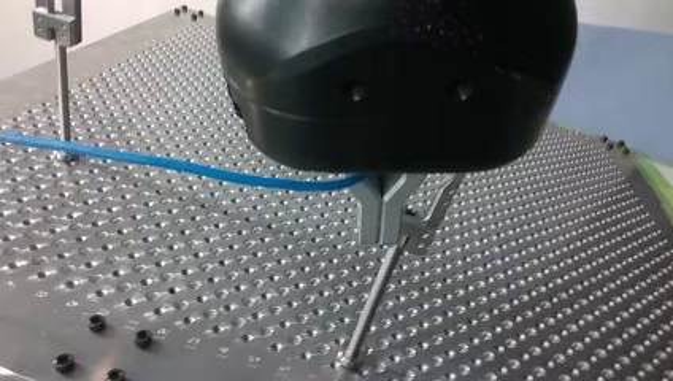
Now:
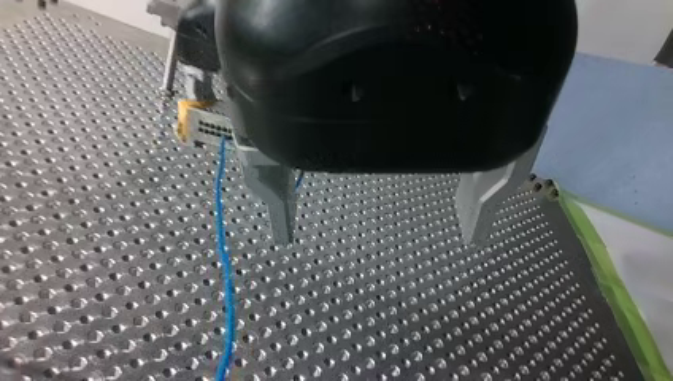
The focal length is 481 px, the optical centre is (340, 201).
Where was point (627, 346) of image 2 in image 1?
out of view
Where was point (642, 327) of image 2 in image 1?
out of view
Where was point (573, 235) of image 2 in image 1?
[645, 181]
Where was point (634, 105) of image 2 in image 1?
out of view
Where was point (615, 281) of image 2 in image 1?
out of view
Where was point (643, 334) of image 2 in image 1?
out of view
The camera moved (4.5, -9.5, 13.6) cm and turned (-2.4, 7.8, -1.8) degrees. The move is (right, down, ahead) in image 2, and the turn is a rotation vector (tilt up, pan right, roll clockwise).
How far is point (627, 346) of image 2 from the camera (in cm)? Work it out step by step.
Same point in image 1: out of view, so can't triangulate
Depth ≈ 49.3 cm
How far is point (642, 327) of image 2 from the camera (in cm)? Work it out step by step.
Same point in image 1: out of view, so can't triangulate
Depth ≈ 53.1 cm
